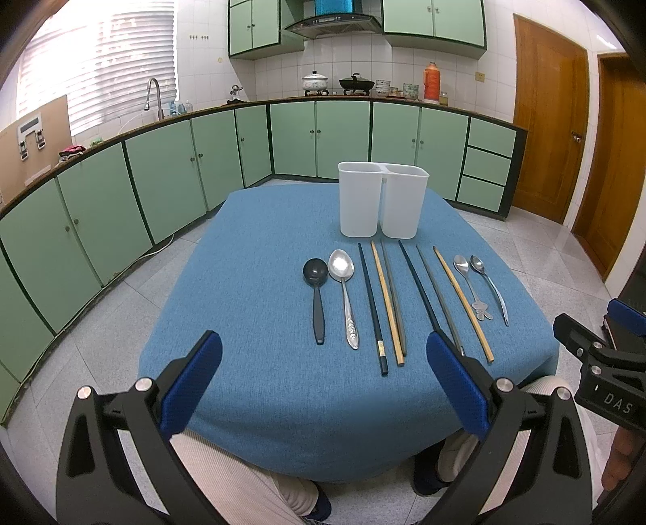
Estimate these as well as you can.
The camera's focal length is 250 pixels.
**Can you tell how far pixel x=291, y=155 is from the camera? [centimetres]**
208.0

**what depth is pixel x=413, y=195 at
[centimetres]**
38.4

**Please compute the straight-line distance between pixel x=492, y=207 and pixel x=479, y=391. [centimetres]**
204.6

